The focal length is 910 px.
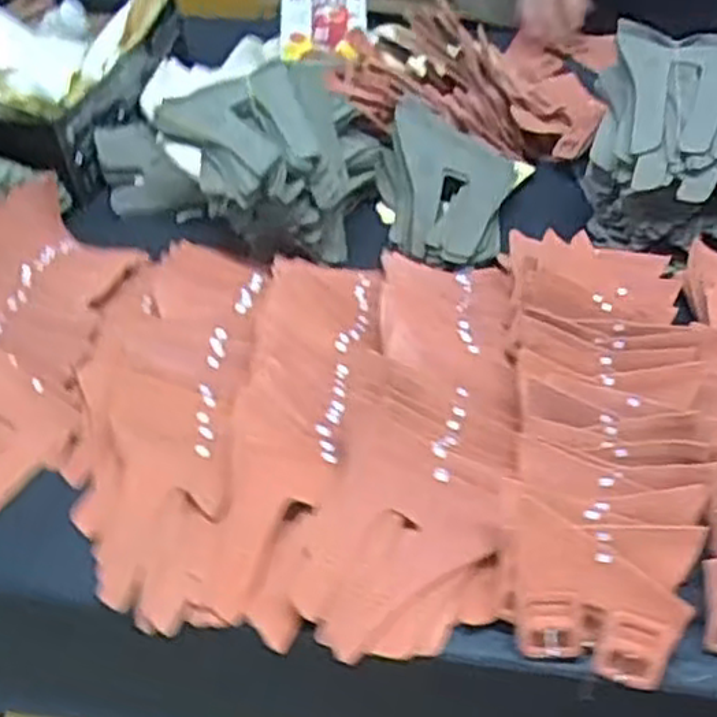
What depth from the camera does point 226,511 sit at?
2.495ft

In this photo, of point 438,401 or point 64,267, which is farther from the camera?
point 64,267

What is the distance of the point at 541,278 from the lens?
32.14 inches

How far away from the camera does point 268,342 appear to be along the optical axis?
0.807 meters

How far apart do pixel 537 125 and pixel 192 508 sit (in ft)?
2.038

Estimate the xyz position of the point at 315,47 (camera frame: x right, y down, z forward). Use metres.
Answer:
(-0.050, -0.376, 1.174)

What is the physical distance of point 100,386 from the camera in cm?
83.3

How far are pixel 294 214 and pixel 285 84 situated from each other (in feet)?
0.475

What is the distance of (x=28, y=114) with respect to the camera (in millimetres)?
1124

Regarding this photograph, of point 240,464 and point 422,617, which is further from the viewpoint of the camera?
point 240,464

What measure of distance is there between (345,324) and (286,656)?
322mm

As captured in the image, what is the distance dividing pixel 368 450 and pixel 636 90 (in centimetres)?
47.7

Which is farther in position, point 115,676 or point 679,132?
point 679,132

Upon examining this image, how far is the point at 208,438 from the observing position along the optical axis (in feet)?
2.622

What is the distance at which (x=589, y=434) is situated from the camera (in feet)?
2.388

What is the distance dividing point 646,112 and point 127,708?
77.5 centimetres

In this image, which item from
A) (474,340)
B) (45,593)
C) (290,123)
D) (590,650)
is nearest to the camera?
(590,650)

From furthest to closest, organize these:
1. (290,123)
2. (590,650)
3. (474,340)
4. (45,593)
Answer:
(290,123)
(474,340)
(45,593)
(590,650)

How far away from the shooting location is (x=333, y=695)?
720 millimetres

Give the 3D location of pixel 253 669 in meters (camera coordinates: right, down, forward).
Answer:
(-0.084, 0.249, 0.708)

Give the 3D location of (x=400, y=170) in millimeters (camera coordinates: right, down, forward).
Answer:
(48, -203, 1031)

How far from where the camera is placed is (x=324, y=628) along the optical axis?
0.684 m

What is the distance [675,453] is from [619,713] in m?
0.208
